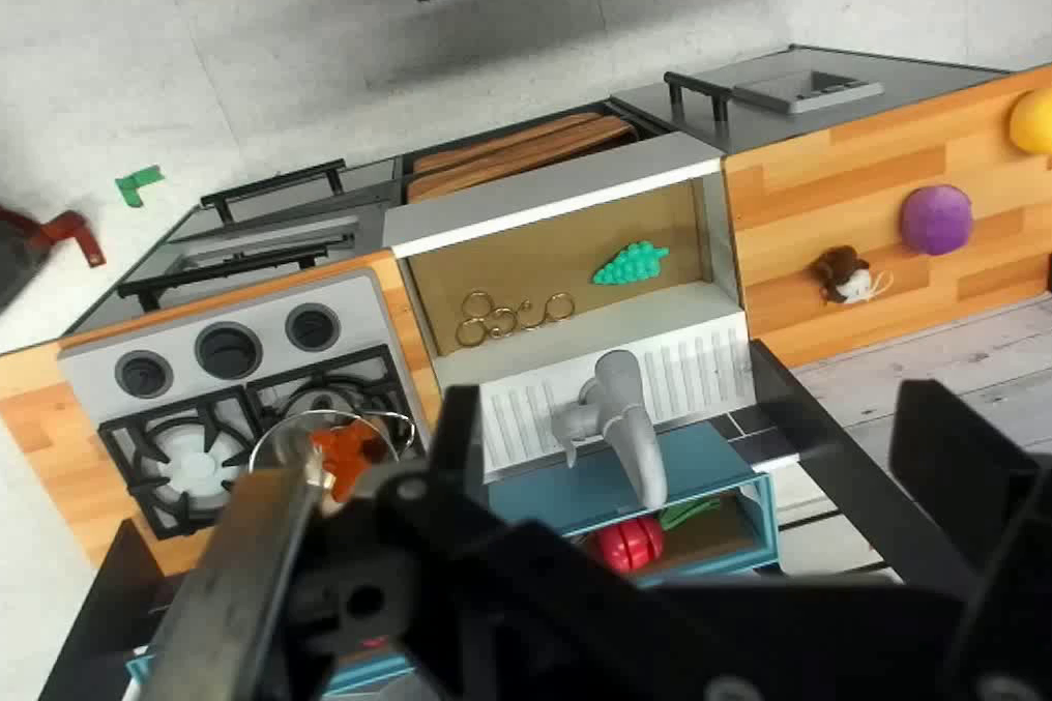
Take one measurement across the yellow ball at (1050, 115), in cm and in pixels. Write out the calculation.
Real size: about 6.2 cm
Edge pixels: (1050, 88), (1050, 153)
Size in pixels = 153 - 88 = 65 px
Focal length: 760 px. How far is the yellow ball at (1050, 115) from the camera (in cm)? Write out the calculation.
Distance from the camera = focal length * real size / size in pixels = 760 * 6.2 / 65 = 72.5 cm
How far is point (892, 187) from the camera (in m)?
0.76
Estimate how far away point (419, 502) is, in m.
0.11
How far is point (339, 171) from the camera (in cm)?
120.1
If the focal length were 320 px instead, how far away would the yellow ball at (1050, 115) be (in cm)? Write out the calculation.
Distance from the camera = focal length * real size / size in pixels = 320 * 6.2 / 65 = 30.5 cm
